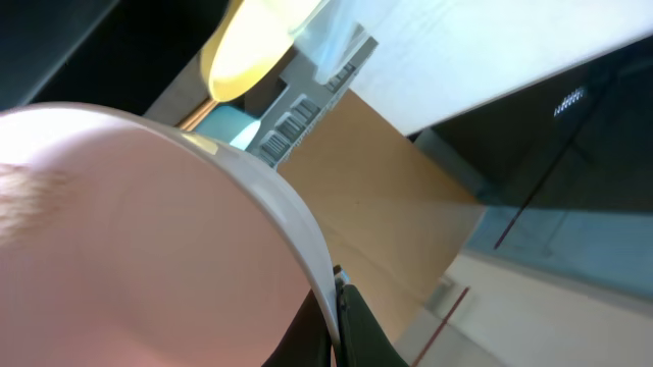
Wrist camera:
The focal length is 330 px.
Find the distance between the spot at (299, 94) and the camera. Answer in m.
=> The depth is 0.535 m.
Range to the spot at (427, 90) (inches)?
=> Roughly 32.1 in.
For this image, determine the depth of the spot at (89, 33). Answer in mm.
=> Roughly 163 mm.
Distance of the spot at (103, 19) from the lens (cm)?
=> Depth: 16.4 cm.
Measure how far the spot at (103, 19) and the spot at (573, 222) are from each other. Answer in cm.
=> I'd say 247.8 cm.
